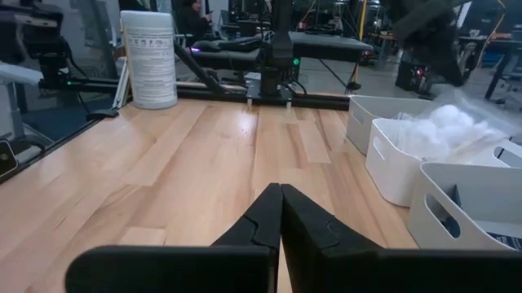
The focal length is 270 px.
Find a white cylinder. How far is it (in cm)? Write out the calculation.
Location: (148, 25)
Opposite edges: (128, 60), (174, 57)
Size in the image = √((174 − 128)² + (60 − 57)²) = 46 px
Actual size ≈ 10.0 cm
Depth = focal length × actual size ÷ size in the image = 270 × 10.0 ÷ 46 = 58.7 cm
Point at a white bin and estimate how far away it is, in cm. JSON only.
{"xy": [373, 102], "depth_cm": 56.5}
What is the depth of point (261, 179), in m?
0.40
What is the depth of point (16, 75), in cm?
99.9
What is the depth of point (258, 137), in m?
0.54
